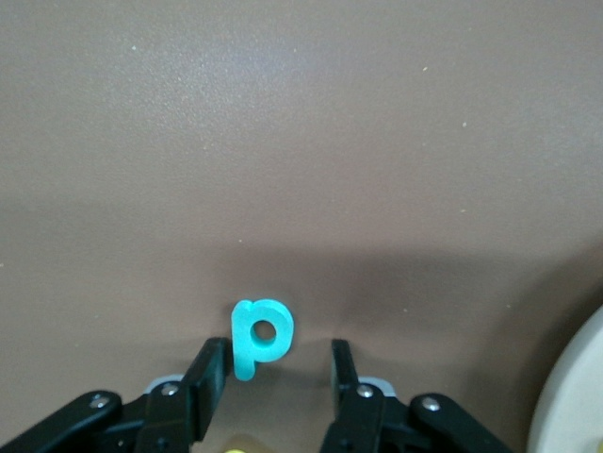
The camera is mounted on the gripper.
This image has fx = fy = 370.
Looking through the camera, the spot at pixel column 451, row 391 is about 6.2 inches away.
The spot at pixel column 405, row 197 lies at roughly 5.8 inches from the camera.
The photo places the spot at pixel column 485, row 47 at a depth of 5.5 inches.
As the crow flies, the spot at pixel column 579, row 291 to the spot at pixel column 485, row 47 is 4.2 inches.
The distance from the camera to the spot at pixel column 418, row 301 is 6.0 inches.
